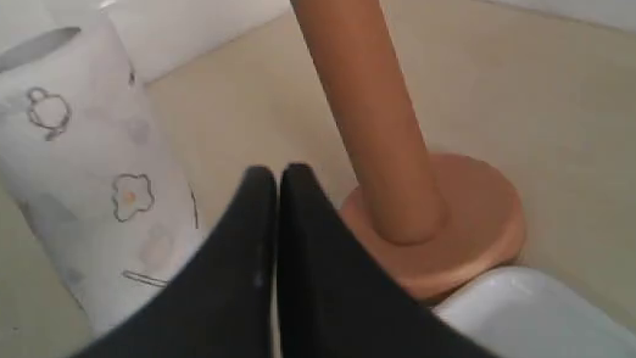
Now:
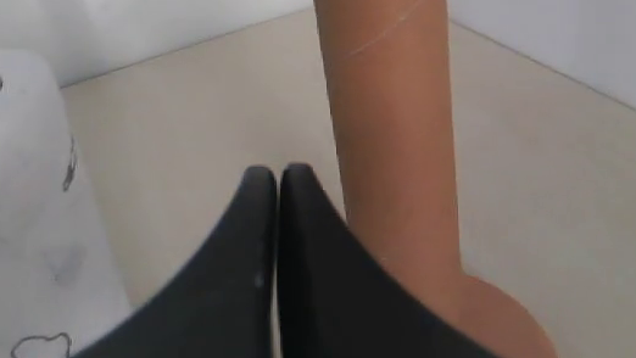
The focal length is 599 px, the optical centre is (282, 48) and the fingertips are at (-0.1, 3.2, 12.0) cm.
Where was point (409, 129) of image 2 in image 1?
[350, 23]
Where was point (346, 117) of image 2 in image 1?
[309, 21]
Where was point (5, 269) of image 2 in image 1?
[102, 130]
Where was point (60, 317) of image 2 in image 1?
[140, 163]
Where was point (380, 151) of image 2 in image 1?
[335, 42]
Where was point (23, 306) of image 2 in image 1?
[117, 154]
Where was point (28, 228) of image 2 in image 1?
[112, 105]
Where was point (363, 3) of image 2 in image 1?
out of view
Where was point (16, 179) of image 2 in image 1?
[100, 76]
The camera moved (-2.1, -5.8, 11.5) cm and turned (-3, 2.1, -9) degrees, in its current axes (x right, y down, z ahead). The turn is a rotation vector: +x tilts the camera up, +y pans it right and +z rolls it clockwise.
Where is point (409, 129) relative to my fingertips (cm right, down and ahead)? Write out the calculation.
Match in image 1: (350, 23)
Lens distortion: small
Without the rotation = (350, 23) rotated by (3, -2.1, 9) degrees = (334, 1)
Parallax in y = 1 - 129 = -128 px
Pixels from centre = 1 - 48 = -47 px
Depth = (focal length × move down - pixels from centre × move ahead) / parallax = (599 × (-5.8) - (-47) × 11.5) / (-128) = (-3474.2 - (-540.5)) / (-128) = -2933.7 / (-128) = 22.9 cm
Right of the camera = (x - centre x) × depth / focal length = (409 - 282) × 22.9 / 599 = 4.9 cm
Down from the camera = (y - centre y) × depth / focal length = (129 - 48) × 22.9 / 599 = 3.1 cm
From the fingertips = (right, down, depth) - fingertips = (4.9, 3.1, 22.9) - (-0.1, 3.2, 12.0) = (5.0, -0.1, 10.9) cm
Between the fingers? no
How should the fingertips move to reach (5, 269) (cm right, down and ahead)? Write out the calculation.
Match in image 1: (102, 130)
Lens distortion: small
Without the rotation = (102, 130) rotated by (3, -2.1, 9) degrees = (70, 68)
Parallax in y = 68 - 269 = -201 px
Pixels from centre = 68 - 48 = 20 px
Depth = (focal length × move down - pixels from centre × move ahead) / parallax = (599 × (-5.8) - 20 × 11.5) / (-201) = (-3474.2 - 230) / (-201) = -3704.2 / (-201) = 18.4 cm
Right of the camera = (x - centre x) × depth / focal length = (5 - 282) × 18.4 / 599 = -8.5 cm
Down from the camera = (y - centre y) × depth / focal length = (269 - 48) × 18.4 / 599 = 6.8 cm
From the fingertips = (right, down, depth) - fingertips = (-8.5, 6.8, 18.4) - (-0.1, 3.2, 12.0) = (-8.4, 3.6, 6.4) cm
Between the fingers? no
